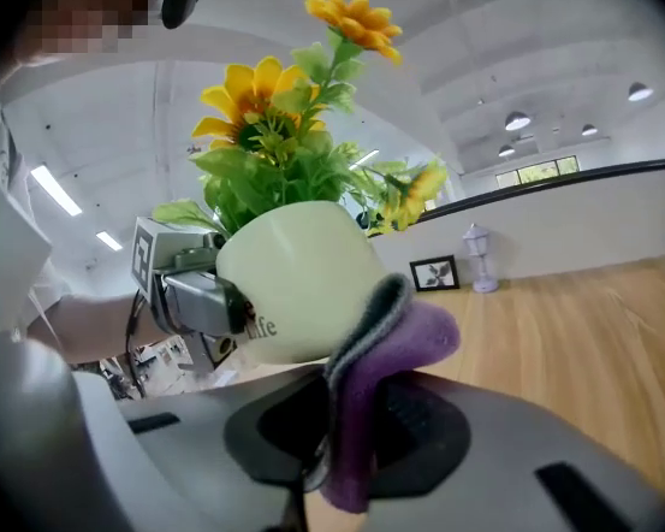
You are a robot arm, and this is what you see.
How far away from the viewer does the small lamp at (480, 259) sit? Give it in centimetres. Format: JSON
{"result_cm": 40.7}
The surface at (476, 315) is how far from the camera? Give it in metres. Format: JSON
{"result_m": 0.328}
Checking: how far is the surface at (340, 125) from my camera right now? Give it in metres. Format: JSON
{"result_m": 3.396}
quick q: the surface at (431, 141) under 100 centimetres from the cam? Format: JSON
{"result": false}
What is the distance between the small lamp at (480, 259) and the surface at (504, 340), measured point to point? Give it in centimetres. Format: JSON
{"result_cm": 25.9}
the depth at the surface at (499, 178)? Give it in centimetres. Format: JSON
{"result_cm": 376.8}
